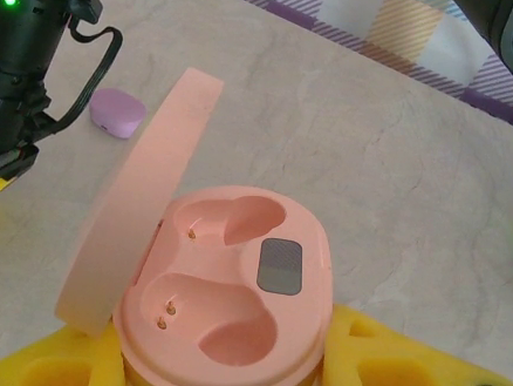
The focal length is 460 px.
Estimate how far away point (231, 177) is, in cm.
44.6
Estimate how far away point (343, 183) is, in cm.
47.5
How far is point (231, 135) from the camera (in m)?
0.491
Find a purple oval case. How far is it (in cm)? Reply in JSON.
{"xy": [118, 113], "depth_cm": 44.1}
